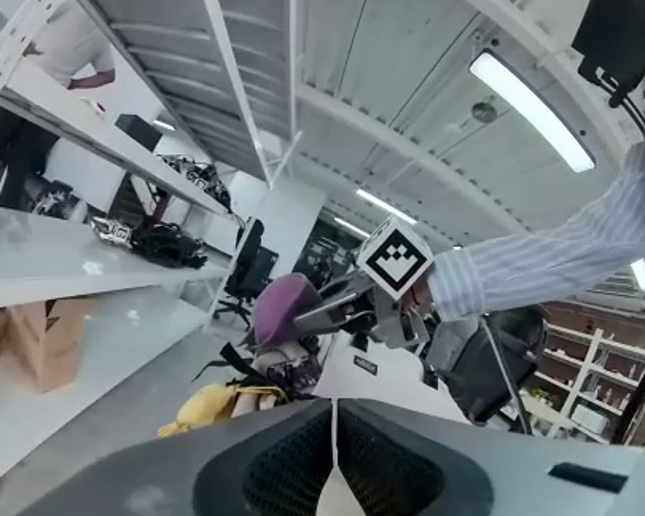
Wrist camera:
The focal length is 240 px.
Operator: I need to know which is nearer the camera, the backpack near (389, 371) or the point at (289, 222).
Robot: The backpack near (389, 371) is closer to the camera.
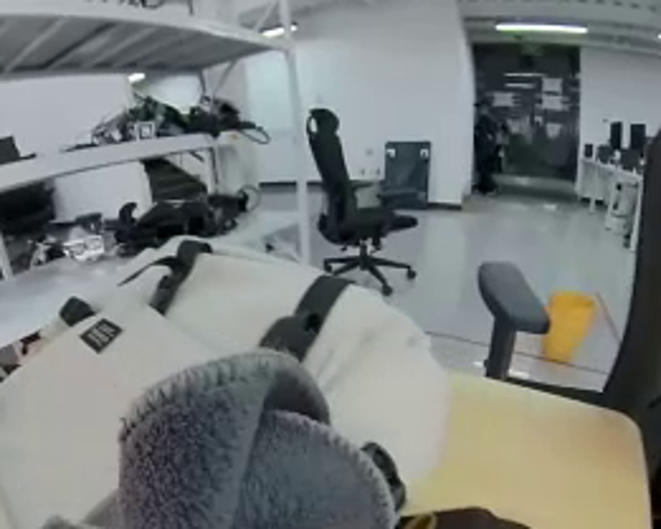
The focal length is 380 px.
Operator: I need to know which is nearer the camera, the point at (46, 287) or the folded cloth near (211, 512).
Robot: The folded cloth near (211, 512) is closer to the camera.
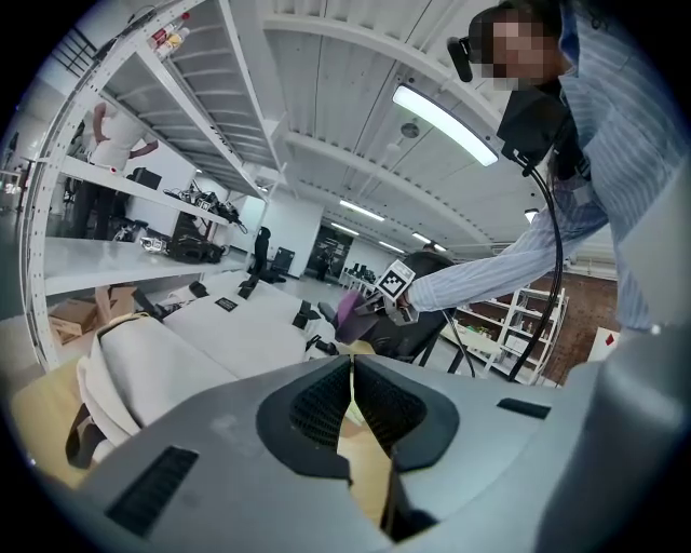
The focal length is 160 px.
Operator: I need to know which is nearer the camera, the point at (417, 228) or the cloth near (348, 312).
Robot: The cloth near (348, 312) is closer to the camera.
